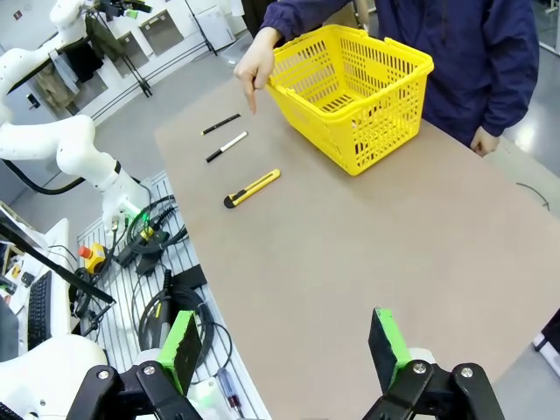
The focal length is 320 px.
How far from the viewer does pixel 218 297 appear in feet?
1.905

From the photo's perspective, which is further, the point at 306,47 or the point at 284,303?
the point at 306,47

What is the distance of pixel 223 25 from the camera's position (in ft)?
11.874

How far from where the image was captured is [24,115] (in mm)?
2951

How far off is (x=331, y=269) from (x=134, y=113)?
3889 mm

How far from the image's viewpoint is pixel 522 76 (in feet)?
1.541

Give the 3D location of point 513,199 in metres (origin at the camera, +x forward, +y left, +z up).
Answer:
(0.475, -0.432, 0.035)

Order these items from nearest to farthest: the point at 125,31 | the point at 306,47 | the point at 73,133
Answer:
1. the point at 306,47
2. the point at 73,133
3. the point at 125,31

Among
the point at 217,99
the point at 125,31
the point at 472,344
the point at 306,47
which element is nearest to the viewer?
the point at 472,344

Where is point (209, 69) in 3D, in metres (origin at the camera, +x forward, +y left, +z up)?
(3.518, 0.852, 1.817)

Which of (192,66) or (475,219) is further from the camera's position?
(192,66)

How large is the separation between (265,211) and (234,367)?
0.344 m

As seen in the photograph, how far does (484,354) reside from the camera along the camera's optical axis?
0.363 m

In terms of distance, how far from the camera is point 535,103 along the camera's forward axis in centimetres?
164.5

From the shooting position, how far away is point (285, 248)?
1.944 feet

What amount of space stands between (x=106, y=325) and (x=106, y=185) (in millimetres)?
438

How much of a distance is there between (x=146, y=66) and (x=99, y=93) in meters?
0.733

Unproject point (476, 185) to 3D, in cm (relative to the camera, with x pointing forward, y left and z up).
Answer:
(52.1, -37.4, 6.4)

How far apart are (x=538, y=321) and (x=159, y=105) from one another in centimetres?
385.3

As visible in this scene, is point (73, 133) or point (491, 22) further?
point (73, 133)

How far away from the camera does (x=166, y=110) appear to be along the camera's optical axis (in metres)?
3.214

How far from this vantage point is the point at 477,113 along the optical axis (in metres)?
0.628

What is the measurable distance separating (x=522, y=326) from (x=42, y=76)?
14.945 ft
